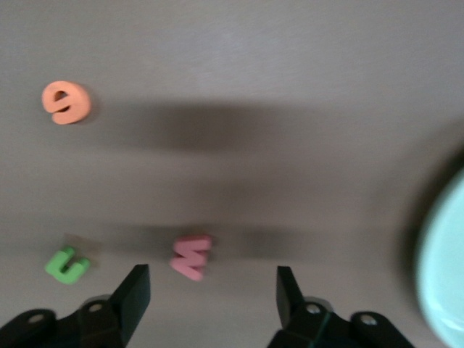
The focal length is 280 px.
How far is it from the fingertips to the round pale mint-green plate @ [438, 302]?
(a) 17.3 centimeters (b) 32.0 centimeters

(a)

